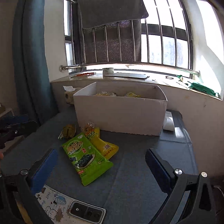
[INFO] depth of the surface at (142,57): 0.834 m
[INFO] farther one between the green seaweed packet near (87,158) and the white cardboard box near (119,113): the white cardboard box
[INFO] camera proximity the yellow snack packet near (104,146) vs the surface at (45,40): the yellow snack packet near (104,146)
